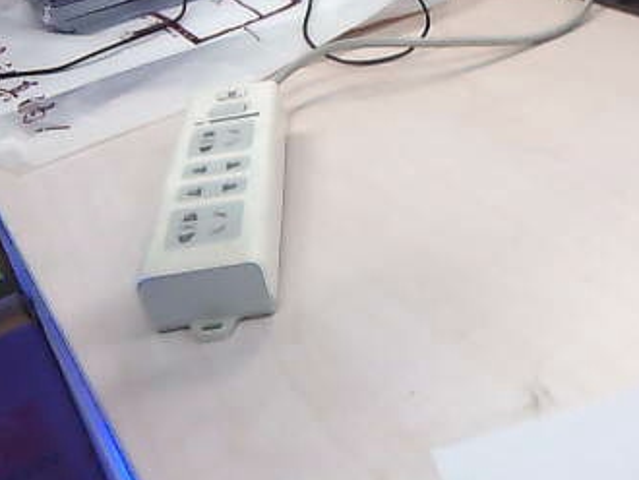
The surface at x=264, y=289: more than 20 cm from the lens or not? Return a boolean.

true

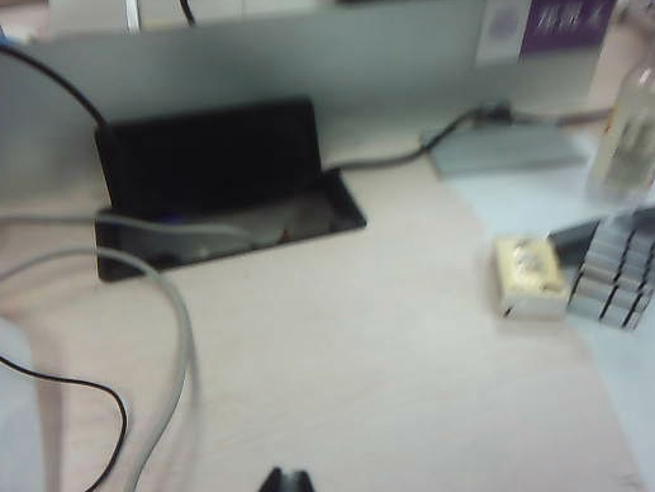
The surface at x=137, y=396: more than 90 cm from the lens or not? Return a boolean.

false

